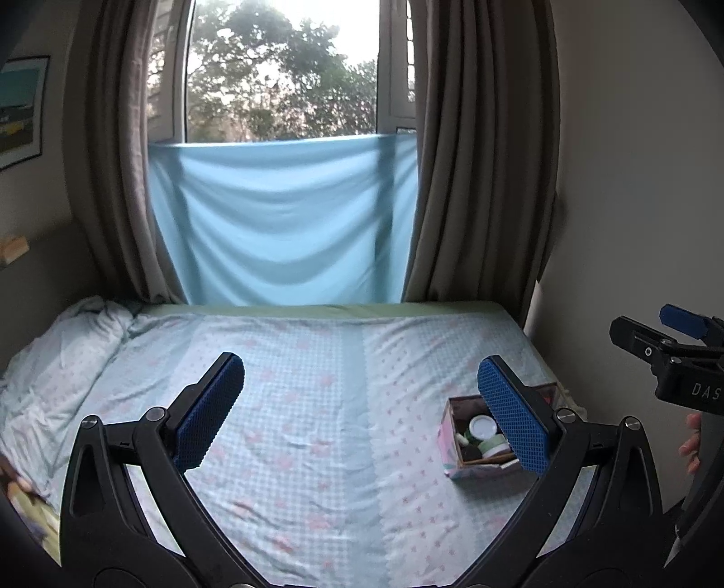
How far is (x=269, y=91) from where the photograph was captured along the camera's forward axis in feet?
2.990

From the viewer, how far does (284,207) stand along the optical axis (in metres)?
1.101

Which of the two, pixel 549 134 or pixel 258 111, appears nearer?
pixel 549 134

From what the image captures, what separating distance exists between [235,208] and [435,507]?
123.0 cm

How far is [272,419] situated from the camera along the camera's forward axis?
0.613 m

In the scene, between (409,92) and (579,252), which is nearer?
(579,252)

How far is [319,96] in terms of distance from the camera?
3.098 ft

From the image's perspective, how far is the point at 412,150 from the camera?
3.395ft

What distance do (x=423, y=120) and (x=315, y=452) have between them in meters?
1.040

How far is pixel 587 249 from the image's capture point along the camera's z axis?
72.6 cm

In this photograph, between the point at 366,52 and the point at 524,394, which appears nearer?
the point at 524,394

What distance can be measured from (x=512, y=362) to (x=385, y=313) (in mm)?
479

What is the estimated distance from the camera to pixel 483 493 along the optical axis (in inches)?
16.61

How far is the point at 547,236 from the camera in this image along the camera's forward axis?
913mm

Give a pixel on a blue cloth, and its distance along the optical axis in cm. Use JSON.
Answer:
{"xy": [281, 226], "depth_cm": 113.5}

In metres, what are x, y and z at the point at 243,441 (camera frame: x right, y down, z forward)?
(-0.285, 0.393, 0.543)

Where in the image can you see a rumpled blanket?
(68, 335)

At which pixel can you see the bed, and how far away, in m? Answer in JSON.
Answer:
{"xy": [317, 407], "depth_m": 0.658}

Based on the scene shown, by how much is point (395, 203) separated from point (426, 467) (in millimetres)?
960

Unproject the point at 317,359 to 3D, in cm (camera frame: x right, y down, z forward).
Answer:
(-13.4, 24.4, 81.1)
